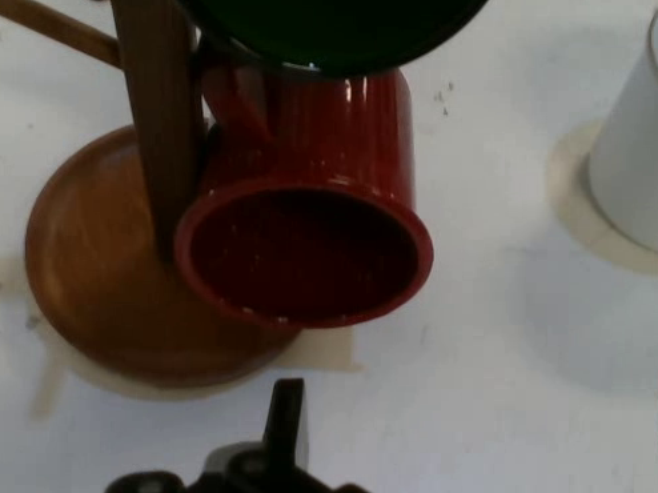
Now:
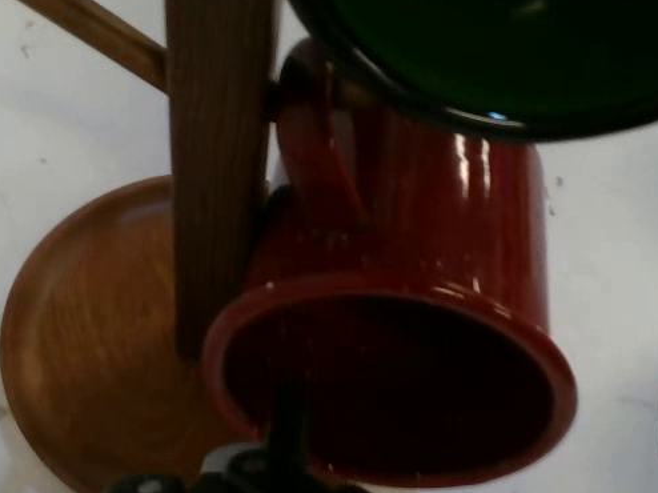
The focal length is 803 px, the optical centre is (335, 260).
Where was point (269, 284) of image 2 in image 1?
[211, 191]
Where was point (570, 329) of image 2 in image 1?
[464, 203]
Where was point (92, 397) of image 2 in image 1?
[102, 299]
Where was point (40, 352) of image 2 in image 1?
[57, 271]
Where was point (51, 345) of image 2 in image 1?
[64, 265]
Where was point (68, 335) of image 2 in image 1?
[75, 256]
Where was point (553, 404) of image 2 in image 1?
[418, 248]
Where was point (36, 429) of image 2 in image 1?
[65, 326]
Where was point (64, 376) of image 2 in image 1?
[78, 286]
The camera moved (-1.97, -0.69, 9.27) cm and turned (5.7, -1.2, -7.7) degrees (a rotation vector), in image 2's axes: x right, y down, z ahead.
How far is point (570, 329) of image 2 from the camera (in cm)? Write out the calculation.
Match in image 1: (464, 203)
Lens distortion: small
Without the rotation = (464, 203) rotated by (-5.7, 1.2, 7.7) degrees = (482, 302)
Disparity in x = 482 - 570 = -88 px
Pixels from centre = 482 - 335 = 147 px
Depth = (focal length * move right - pixels from centre * move ahead) / disparity = (803 * (-1.97) - 147 * 9.27) / (-88) = (-1581.91 - 1362.69) / (-88) = -2944.6 / (-88) = 33.5 cm
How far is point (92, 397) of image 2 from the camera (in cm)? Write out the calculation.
Match in image 1: (102, 299)
Lens distortion: small
Without the rotation = (102, 299) rotated by (-5.7, 1.2, 7.7) degrees = (110, 348)
Disparity in y = 348 - 397 = -49 px
Pixels from centre = 348 - 260 = 88 px
Depth = (focal length * move down - pixels from centre * move ahead) / disparity = (803 * (-0.69) - 88 * 9.27) / (-49) = (-554.07 - 815.76) / (-49) = -1369.83 / (-49) = 28.0 cm
